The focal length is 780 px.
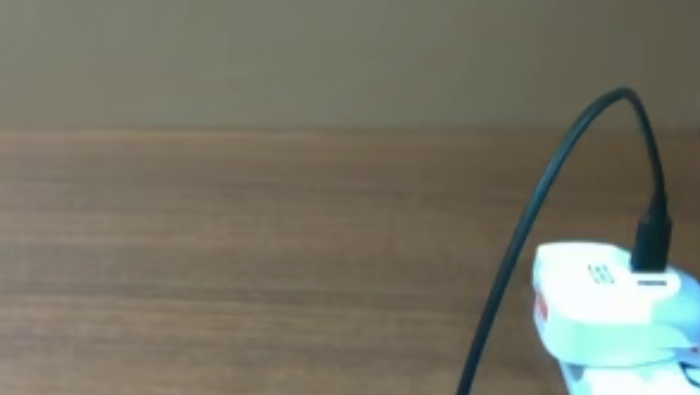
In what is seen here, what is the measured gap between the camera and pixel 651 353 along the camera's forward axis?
1.137 ft

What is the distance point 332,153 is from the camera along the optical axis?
0.60m

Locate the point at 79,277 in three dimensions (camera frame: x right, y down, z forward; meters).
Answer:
(-0.159, 0.047, 0.447)

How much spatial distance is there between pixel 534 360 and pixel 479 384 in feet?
0.12

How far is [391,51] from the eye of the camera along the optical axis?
2.033ft

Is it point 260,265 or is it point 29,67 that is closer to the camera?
point 260,265

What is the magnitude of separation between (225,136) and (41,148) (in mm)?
147

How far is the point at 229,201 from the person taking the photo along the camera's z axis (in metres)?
0.53

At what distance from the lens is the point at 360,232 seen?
0.50 m

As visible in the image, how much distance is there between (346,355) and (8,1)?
407 mm

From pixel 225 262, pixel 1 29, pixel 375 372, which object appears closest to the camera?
pixel 375 372

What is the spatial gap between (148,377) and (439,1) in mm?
370

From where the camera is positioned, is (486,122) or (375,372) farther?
(486,122)

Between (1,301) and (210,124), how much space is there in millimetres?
263

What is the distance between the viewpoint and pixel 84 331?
40.3 centimetres

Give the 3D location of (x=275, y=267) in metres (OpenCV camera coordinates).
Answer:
(-0.046, 0.042, 0.462)

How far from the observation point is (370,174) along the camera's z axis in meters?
0.57

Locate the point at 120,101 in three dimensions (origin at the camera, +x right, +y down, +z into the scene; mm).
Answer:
(-193, -81, 632)

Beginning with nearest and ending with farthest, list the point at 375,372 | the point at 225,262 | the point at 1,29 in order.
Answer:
the point at 375,372 → the point at 225,262 → the point at 1,29

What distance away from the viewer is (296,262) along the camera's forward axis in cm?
46.5

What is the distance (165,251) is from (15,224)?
4.32 inches

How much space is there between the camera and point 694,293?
1.157 feet

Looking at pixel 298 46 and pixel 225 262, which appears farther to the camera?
pixel 298 46
